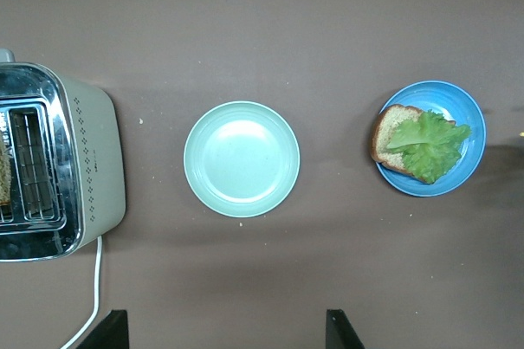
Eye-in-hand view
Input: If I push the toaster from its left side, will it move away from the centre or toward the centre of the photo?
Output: Toward the centre.
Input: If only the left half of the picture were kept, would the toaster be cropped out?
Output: No.
